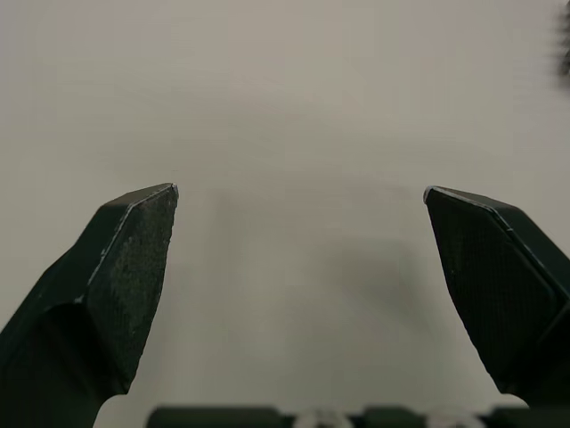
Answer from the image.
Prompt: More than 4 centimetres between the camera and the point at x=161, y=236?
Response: Yes.

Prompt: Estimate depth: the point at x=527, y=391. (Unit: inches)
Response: Roughly 2.5 inches.

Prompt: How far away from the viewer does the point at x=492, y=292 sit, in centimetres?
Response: The depth is 6.9 centimetres.

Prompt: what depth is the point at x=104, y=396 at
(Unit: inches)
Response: The camera is 2.6 inches from the point at x=104, y=396.

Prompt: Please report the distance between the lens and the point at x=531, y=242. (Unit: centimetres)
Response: Somewhere near 6.2 centimetres.

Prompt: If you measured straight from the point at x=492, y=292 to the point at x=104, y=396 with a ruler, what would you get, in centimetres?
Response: My estimate is 7.8 centimetres.

